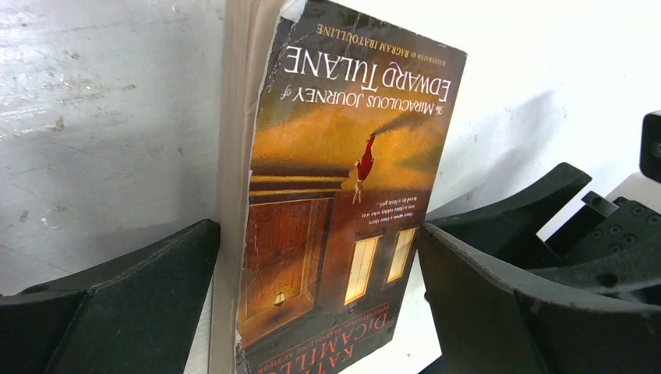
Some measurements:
**Measure the straight-line distance from pixel (107,210) to pixel (187,278). (Unit: cm)**
4.2 cm

**Check: pixel (415,152) nearer than 30 cm to camera?**
yes

**Tell me how far into the scene pixel (107,210) sits, measured from the camera. (Unit: cm)**
12.6 cm

**Would you say pixel (125,47) lies more than 8 cm from where the camera is?**
yes

**Give the depth of pixel (239,248) relative to the camera. (Unit: cm)**
13.5 cm

